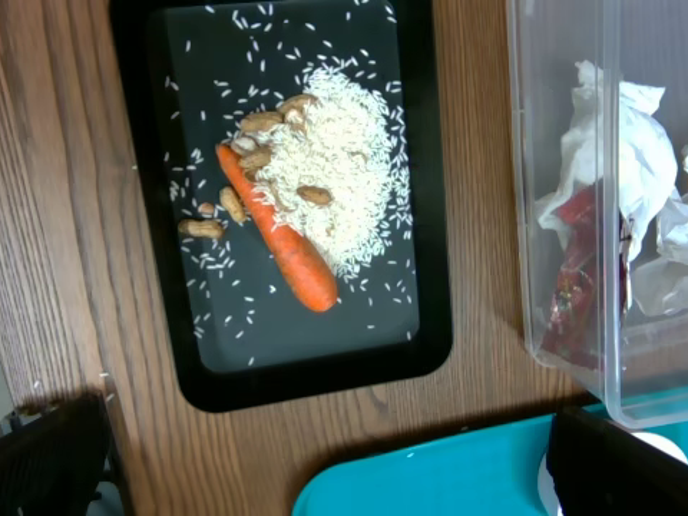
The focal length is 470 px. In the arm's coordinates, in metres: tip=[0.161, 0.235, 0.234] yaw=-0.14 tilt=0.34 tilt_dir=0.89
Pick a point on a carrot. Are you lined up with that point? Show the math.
Carrot: pixel (307, 274)
Where the gripper would land: (266, 252)
Error right in the picture: about 0.026 m
Error up in the picture: about -0.012 m
Picture right, in the arm's axes = (cos(yaw), sin(yaw)) = (cos(-0.14), sin(-0.14)) = (0.990, -0.140)
Picture up, in the arm's axes = (-sin(yaw), cos(yaw)) = (0.140, 0.990)
Move = error right * picture right + error up * picture up = 0.026 * (0.990, -0.140) + (-0.012) * (0.140, 0.990) = (0.024, -0.016) m
Goal = tip + move = (0.161, 0.235) + (0.024, -0.016) = (0.185, 0.219) m
Length of the move = sqrt(0.024^2 + (-0.016)^2) = 0.029 m
Lined up (within 0.02 m)? 0.029 >= 0.02, so no
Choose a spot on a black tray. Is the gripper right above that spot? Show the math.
Black tray: pixel (380, 341)
Where the gripper would land: (266, 252)
Error right in the picture: about 0.086 m
Error up in the picture: about -0.071 m
Picture right, in the arm's axes = (cos(yaw), sin(yaw)) = (cos(-0.14), sin(-0.14)) = (0.990, -0.140)
Picture up, in the arm's axes = (-sin(yaw), cos(yaw)) = (0.140, 0.990)
Move = error right * picture right + error up * picture up = 0.086 * (0.990, -0.140) + (-0.071) * (0.140, 0.990) = (0.075, -0.082) m
Goal = tip + move = (0.161, 0.235) + (0.075, -0.082) = (0.236, 0.153) m
Length of the move = sqrt(0.075^2 + (-0.082)^2) = 0.111 m
Lined up (within 0.02 m)? 0.111 >= 0.02, so no
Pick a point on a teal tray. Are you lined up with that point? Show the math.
Teal tray: pixel (466, 473)
Where the gripper would land: (266, 252)
Error right in the picture: about 0.166 m
Error up in the picture: about -0.191 m
Picture right, in the arm's axes = (cos(yaw), sin(yaw)) = (cos(-0.14), sin(-0.14)) = (0.990, -0.140)
Picture up, in the arm's axes = (-sin(yaw), cos(yaw)) = (0.140, 0.990)
Move = error right * picture right + error up * picture up = 0.166 * (0.990, -0.140) + (-0.191) * (0.140, 0.990) = (0.138, -0.212) m
Goal = tip + move = (0.161, 0.235) + (0.138, -0.212) = (0.299, 0.023) m
Length of the move = sqrt(0.138^2 + (-0.212)^2) = 0.253 m
Lined up (within 0.02 m)? 0.253 >= 0.02, so no
